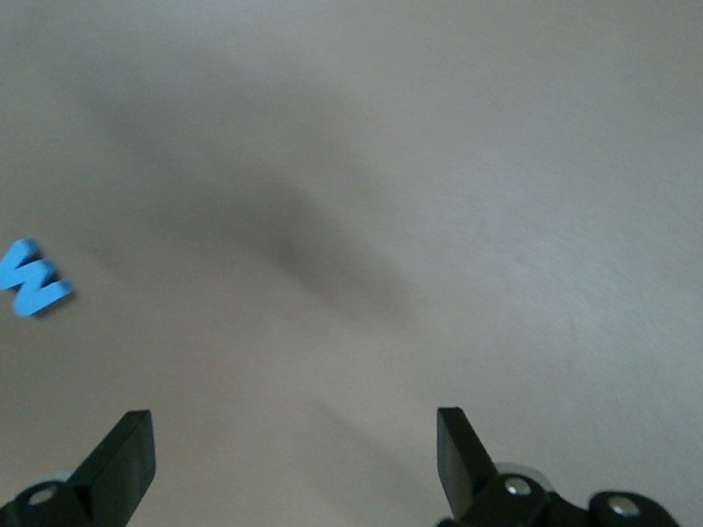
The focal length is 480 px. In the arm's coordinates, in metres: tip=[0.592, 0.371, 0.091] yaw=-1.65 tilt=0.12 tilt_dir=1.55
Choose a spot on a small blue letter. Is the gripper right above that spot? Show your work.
Small blue letter: at (35, 294)
Going straight down, the gripper lands at: (327, 330)
Error right in the picture ≈ -0.160 m
Error up in the picture ≈ 0.019 m
Picture right, in the arm's axes = (cos(yaw), sin(yaw)) = (cos(-1.65), sin(-1.65)) = (-0.079, -0.997)
Picture up, in the arm's axes = (-sin(yaw), cos(yaw)) = (0.997, -0.079)
Move = error right × picture right + error up × picture up = -0.160 × (-0.079, -0.997) + 0.019 × (0.997, -0.079) = (0.032, 0.158) m
Goal = tip + move = (0.592, 0.371) + (0.032, 0.158) = (0.624, 0.529) m
Length of the move = √(0.032² + 0.158²) = 0.161 m
Lined up (within 0.02 m)? 0.161 ≥ 0.02, so no
